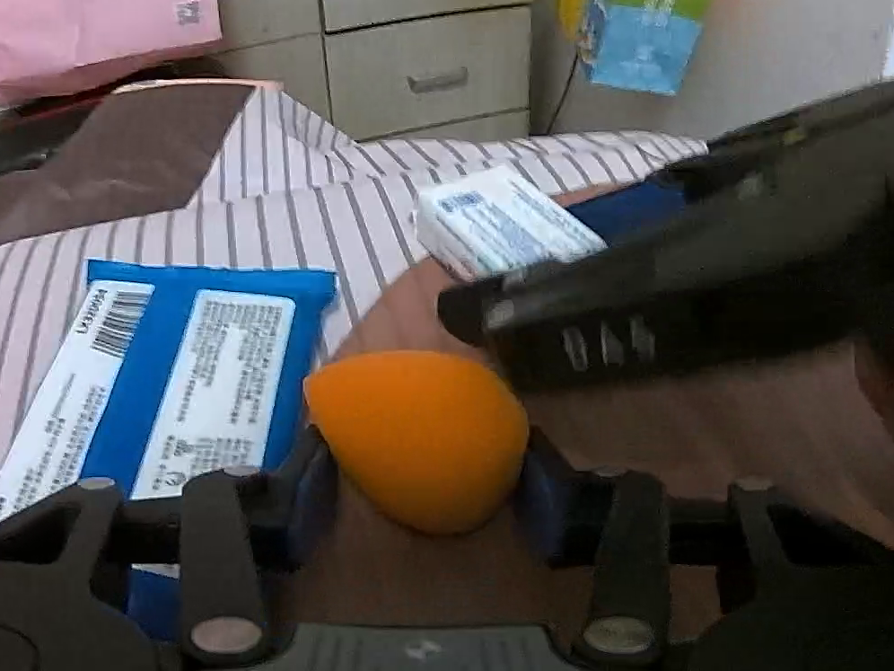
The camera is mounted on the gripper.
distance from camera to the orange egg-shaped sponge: 13 cm
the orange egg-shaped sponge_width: 4 cm
